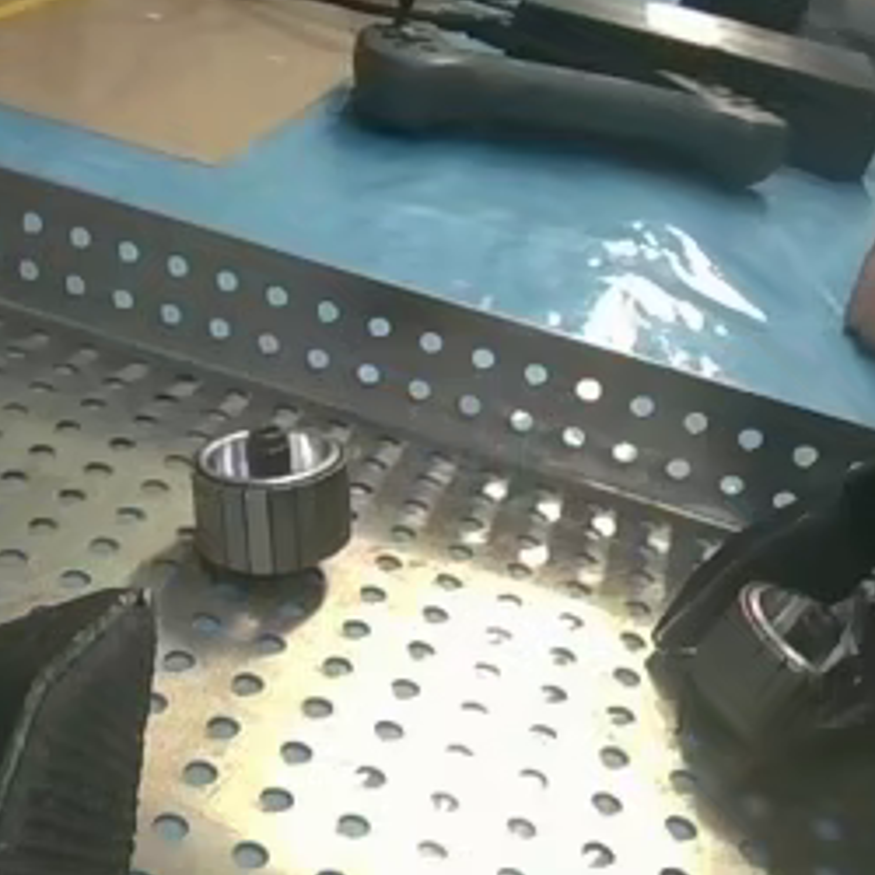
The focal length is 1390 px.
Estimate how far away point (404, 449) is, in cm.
36.3
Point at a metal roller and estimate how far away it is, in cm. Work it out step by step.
Position in the image: (271, 488)
Edge pixels: (194, 507), (347, 496)
Apparent size = √((347 − 194)² + (507 − 496)²) = 153 px
True size ≈ 3.3 cm
Depth = focal length × true size ÷ apparent size = 1390 × 3.3 ÷ 153 = 30.0 cm
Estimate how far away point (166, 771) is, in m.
0.252
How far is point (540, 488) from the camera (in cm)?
36.3
